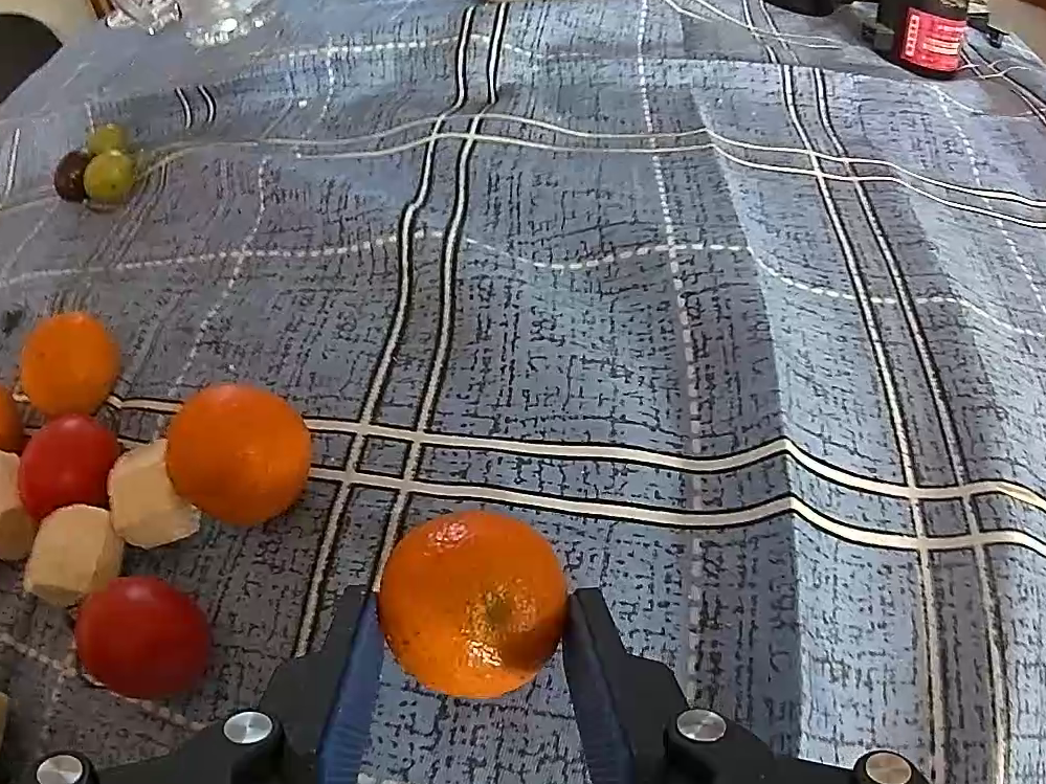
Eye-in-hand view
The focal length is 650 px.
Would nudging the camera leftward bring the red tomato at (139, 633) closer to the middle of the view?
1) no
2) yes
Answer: 2
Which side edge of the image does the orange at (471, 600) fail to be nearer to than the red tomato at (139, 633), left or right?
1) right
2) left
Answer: 2
